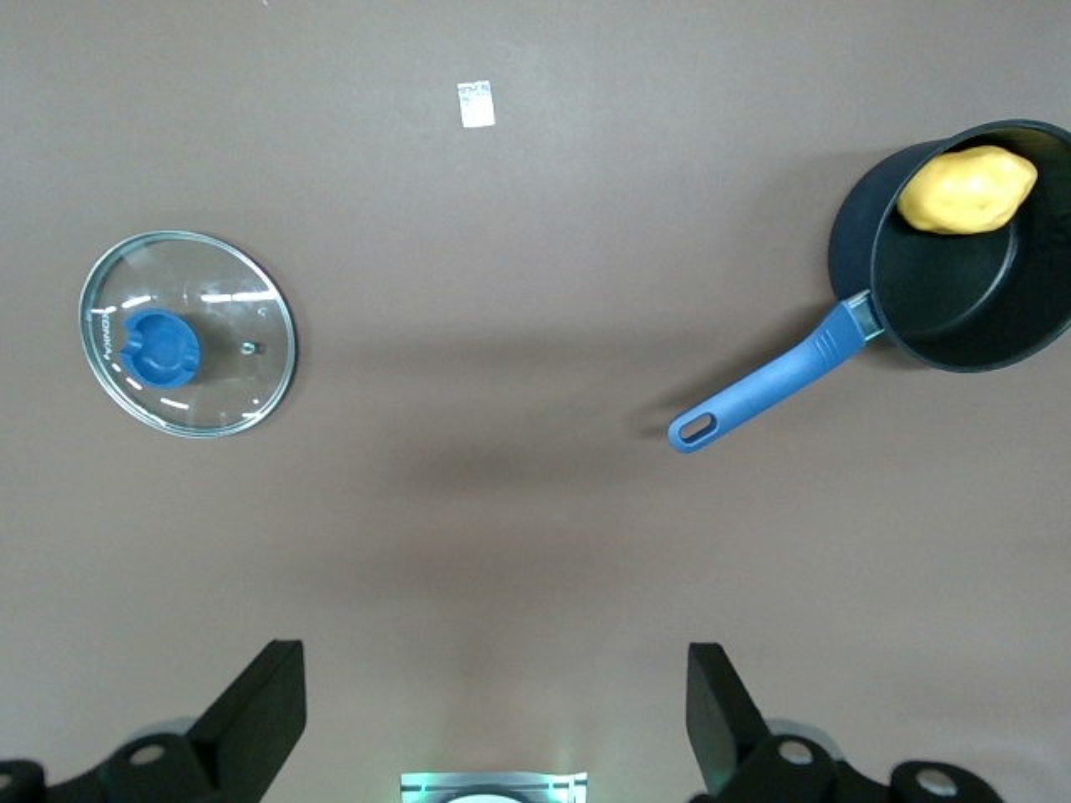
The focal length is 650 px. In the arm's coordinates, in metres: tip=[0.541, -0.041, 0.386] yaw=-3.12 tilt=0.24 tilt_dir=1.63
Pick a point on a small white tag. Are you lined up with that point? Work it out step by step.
Small white tag: pixel (477, 106)
Spot straight below the gripper: (521, 330)
Offset right in the image ≈ -0.027 m
Offset up in the image ≈ 0.171 m
Image right, in the arm's axes = (cos(yaw), sin(yaw)) = (cos(-3.12), sin(-3.12)) = (-1.000, -0.022)
Image up, in the arm's axes = (-sin(yaw), cos(yaw)) = (0.022, -1.000)
Move = offset right * image right + offset up * image up = -0.027 * (-1.000, -0.022) + 0.171 * (0.022, -1.000) = (0.031, -0.170) m
Goal = tip + move = (0.541, -0.041) + (0.031, -0.170) = (0.572, -0.211) m
Length of the move = sqrt(0.031^2 + (-0.170)^2) = 0.173 m
Lined up (within 0.02 m)? 0.173 >= 0.02, so no
